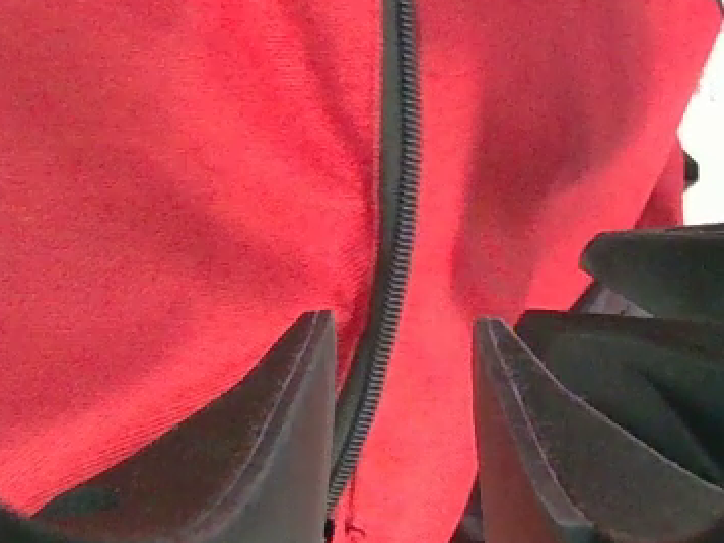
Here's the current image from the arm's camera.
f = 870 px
Looking at the spot at pixel 465,284 and the spot at pixel 187,385, the camera sits closer to the spot at pixel 187,385.
In camera coordinates, the spot at pixel 181,396 has a depth of 8 in.
The estimated depth of the spot at pixel 400,412 from the camera is 10 in.
In this photo, of the spot at pixel 702,248 and the spot at pixel 51,150, the one closer to the camera is the spot at pixel 51,150.
Relative to the camera, the spot at pixel 447,49 sits at a depth of 9 in.
The distance of the spot at pixel 181,396 from the spot at pixel 400,412 is about 3 in.
